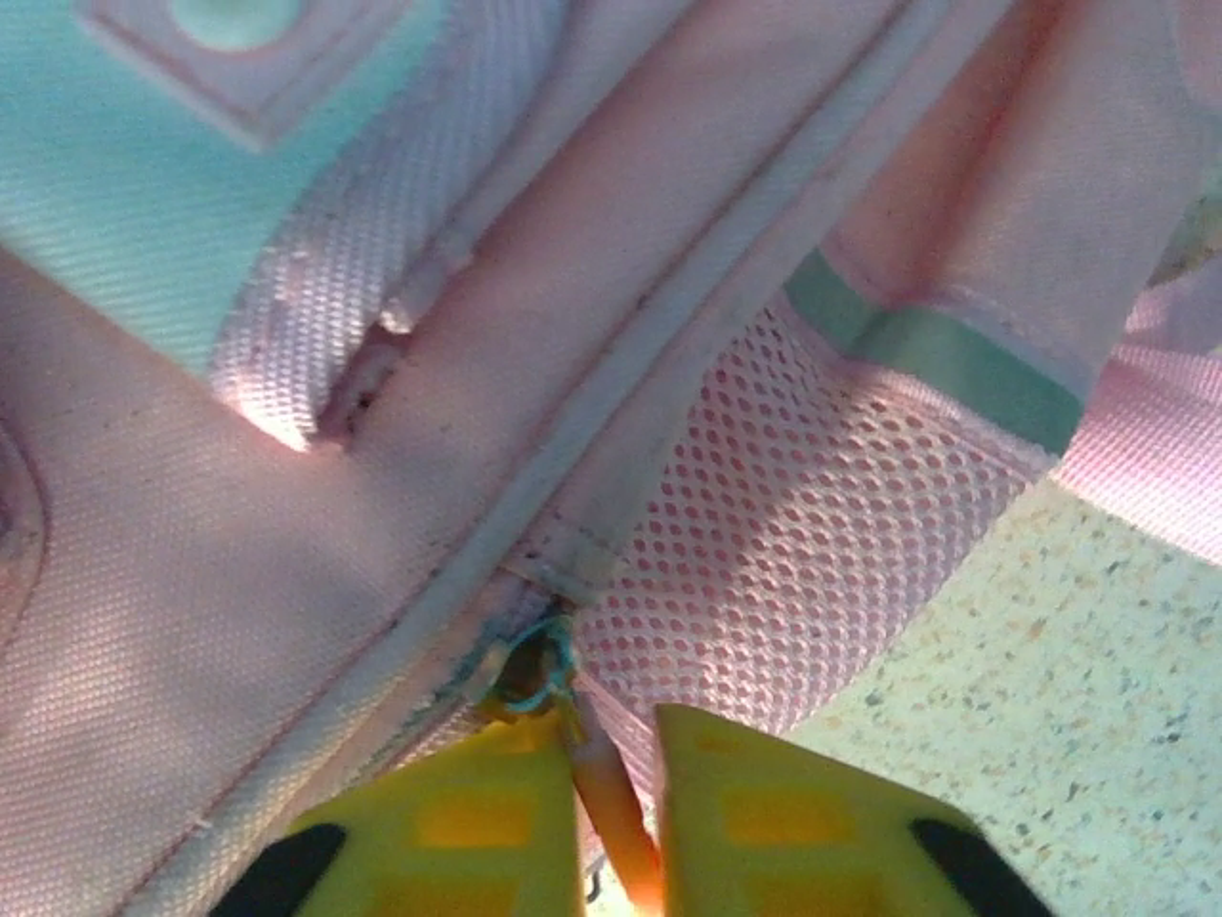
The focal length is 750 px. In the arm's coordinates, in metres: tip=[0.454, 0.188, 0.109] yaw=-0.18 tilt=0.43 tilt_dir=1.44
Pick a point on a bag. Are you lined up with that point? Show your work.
Bag: pixel (739, 295)
Going straight down, the gripper lands at: (626, 697)
Error right in the picture ≈ 0.016 m
Error up in the picture ≈ 0.058 m
Picture right, in the arm's axes = (cos(yaw), sin(yaw)) = (cos(-0.18), sin(-0.18)) = (0.984, -0.179)
Picture up, in the arm's axes = (-sin(yaw), cos(yaw)) = (0.179, 0.984)
Move = error right × picture right + error up × picture up = 0.016 × (0.984, -0.179) + 0.058 × (0.179, 0.984) = (0.026, 0.054) m
New position = tip + move = (0.454, 0.188) + (0.026, 0.054) = (0.480, 0.242) m
Length of the move = √(0.026² + 0.054²) = 0.060 m
Lined up (within 0.02 m)? 0.060 ≥ 0.02, so no
